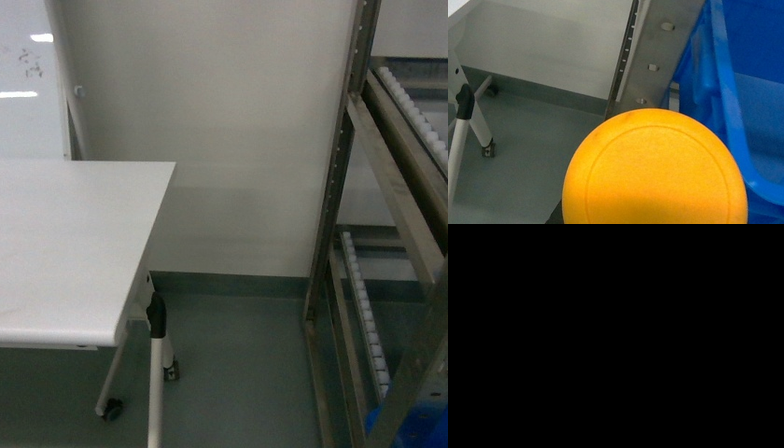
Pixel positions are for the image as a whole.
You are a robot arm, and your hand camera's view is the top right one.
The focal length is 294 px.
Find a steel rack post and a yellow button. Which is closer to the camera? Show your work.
Steel rack post: pixel (671, 15), depth ~ 27.9 cm
Yellow button: pixel (655, 190), depth ~ 6.3 cm
Depths: 6.3 < 27.9
Answer: yellow button
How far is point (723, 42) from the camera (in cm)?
28.8
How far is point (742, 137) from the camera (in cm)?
21.4
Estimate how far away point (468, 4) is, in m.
0.667
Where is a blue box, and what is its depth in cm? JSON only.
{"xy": [780, 103], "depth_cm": 49.4}
